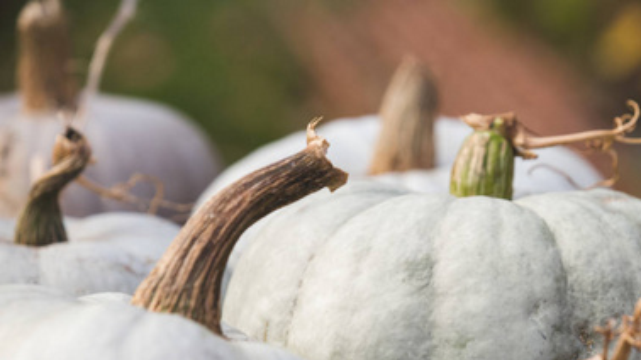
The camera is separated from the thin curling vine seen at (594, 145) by 802 mm.
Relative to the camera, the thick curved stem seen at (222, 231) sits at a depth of 667 mm.
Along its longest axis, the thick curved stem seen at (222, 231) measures 100 mm.
